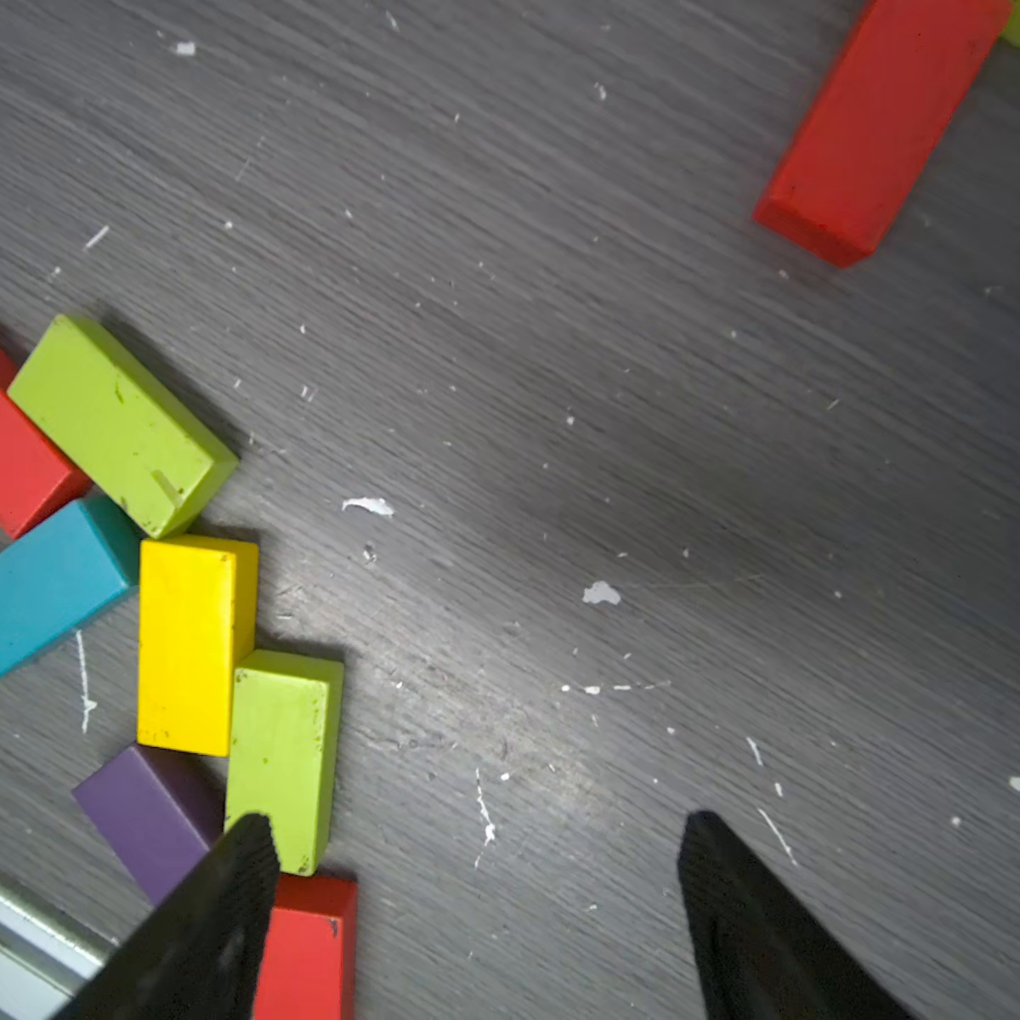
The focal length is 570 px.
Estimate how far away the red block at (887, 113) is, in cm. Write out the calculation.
True span ~ 2.9 cm
Edges: (827, 79), (937, 142)
Span in pixels = sqrt((937 - 827)**2 + (142 - 79)**2) = 127 px
Depth = focal length * true span / span in pixels = 570 * 2.9 / 127 = 13.0 cm
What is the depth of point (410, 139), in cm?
16.1
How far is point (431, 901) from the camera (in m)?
0.189
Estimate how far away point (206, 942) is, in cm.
7.1
